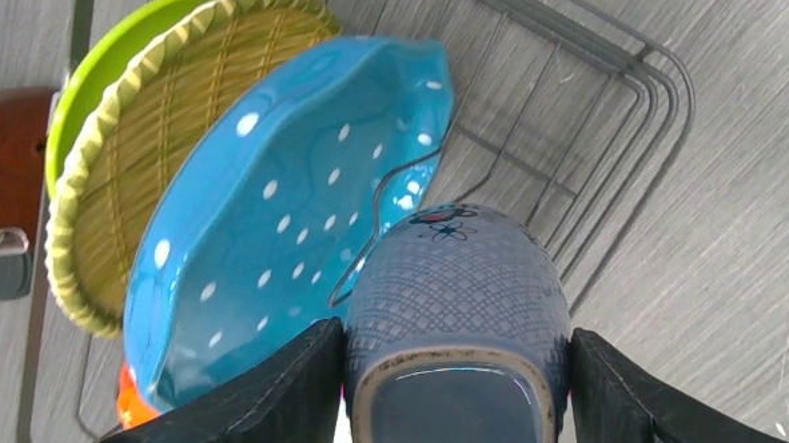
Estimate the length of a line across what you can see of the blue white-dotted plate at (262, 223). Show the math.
Actual size ≈ 15.2 cm
Opposite edges: (149, 403), (400, 41)
Size in pixels = √((400 − 149)² + (403 − 41)²) = 441 px
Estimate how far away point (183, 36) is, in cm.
19.2
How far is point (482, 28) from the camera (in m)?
0.305
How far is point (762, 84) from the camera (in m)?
0.274
